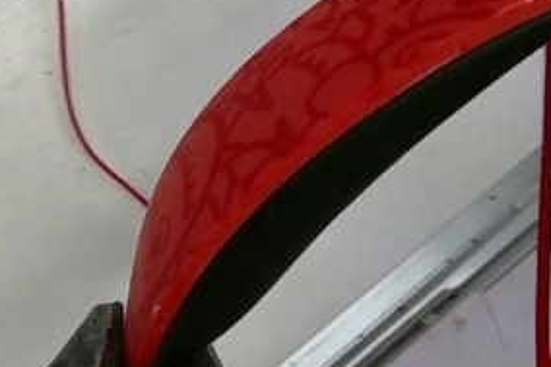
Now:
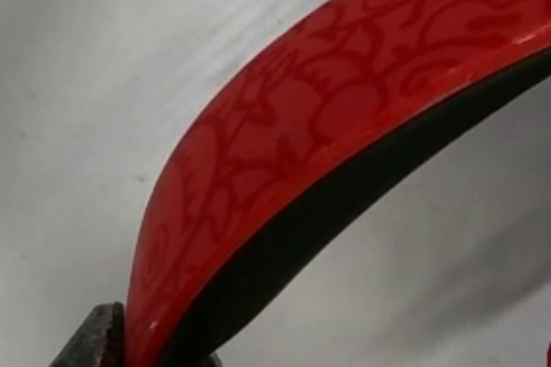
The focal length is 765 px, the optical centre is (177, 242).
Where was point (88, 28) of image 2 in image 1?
out of view
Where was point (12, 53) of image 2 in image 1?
out of view
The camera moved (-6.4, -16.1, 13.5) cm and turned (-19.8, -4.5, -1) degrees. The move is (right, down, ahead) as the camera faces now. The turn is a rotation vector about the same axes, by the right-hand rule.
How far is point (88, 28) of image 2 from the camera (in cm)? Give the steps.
Match in image 1: out of view, so can't triangulate
Depth ≈ 19.3 cm
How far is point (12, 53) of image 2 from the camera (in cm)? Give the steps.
Match in image 1: out of view, so can't triangulate
Depth ≈ 19.3 cm
